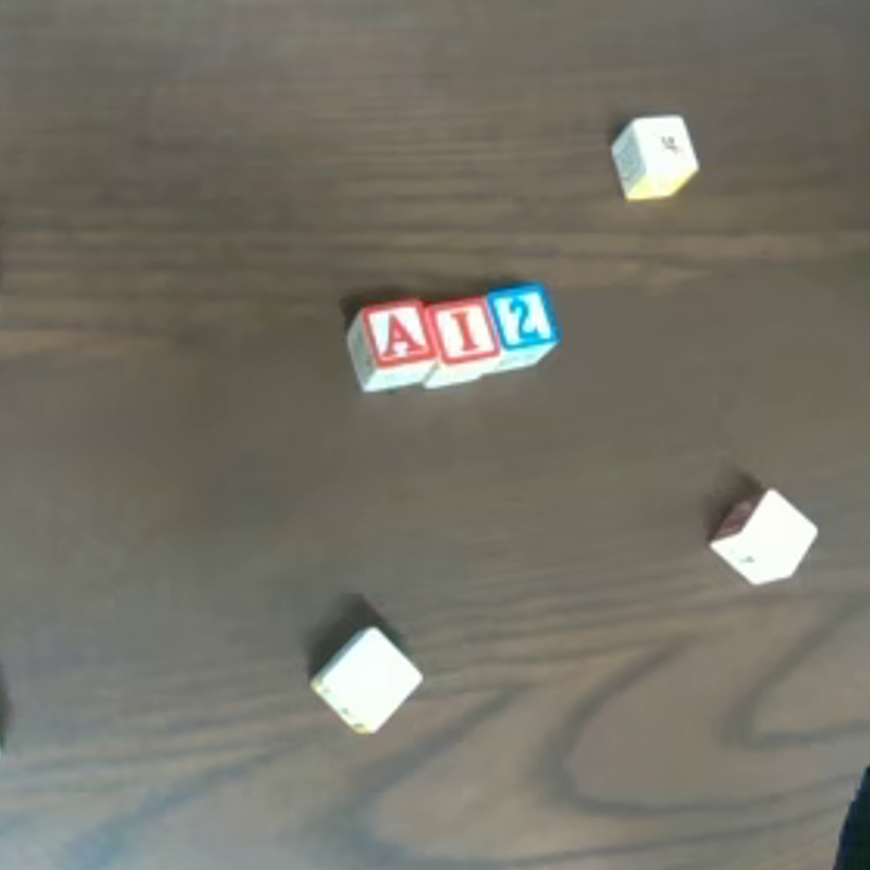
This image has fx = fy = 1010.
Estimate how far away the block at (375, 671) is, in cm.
39.7
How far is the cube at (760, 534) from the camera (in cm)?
45.8
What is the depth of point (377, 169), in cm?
50.4
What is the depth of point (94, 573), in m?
0.42
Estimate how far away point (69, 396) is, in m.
0.44
